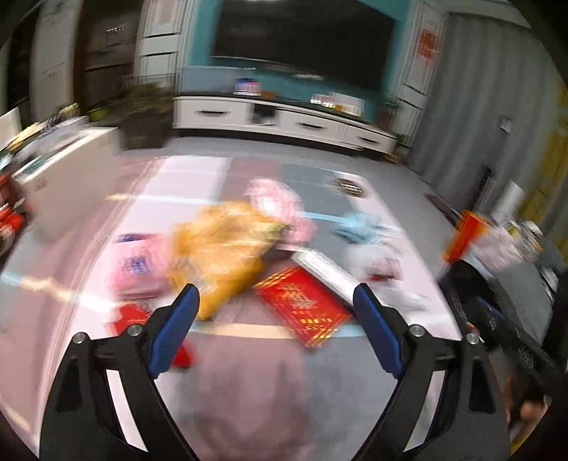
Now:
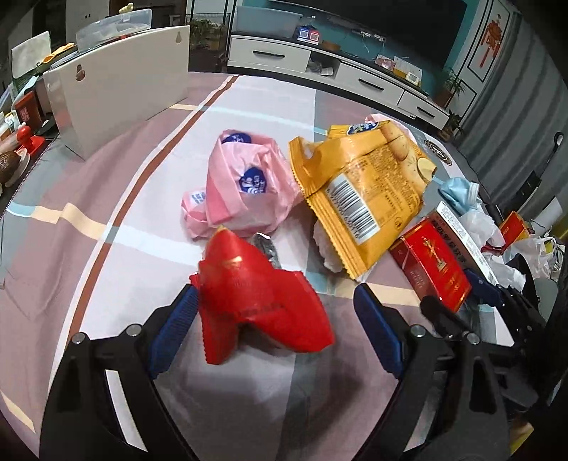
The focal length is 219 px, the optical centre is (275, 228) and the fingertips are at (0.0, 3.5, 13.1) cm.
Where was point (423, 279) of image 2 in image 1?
[284, 317]
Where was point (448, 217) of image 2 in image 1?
[312, 261]
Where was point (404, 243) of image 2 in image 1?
[262, 291]
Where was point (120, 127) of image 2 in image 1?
[74, 218]
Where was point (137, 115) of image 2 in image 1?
[84, 208]
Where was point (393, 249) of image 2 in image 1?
[257, 296]
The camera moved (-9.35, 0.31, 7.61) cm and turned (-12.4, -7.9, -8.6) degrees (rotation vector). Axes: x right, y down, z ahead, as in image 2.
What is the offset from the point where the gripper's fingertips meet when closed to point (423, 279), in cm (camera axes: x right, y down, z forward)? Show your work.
Match in image 1: (284, 317)
Lens distortion: too large to triangulate
Depth by eye: about 14.4 cm
Right of the camera: about 12.0 cm
Down from the camera: about 4.2 cm
Offset = (right, down, depth) - fingertips = (12.0, 4.2, 14.4) - (0.0, 3.5, 13.1) = (12.0, 0.7, 1.3) cm
Between the fingers? no
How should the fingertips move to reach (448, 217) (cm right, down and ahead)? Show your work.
Match in image 1: (312, 261)
Lens distortion: too large to triangulate
Depth by eye: about 16.2 cm
Right of the camera: about 16.7 cm
Down from the camera: about -1.0 cm
Offset = (right, down, depth) - fingertips = (16.7, -1.0, 16.2) - (0.0, 3.5, 13.1) = (16.7, -4.5, 3.1) cm
Between the fingers? no
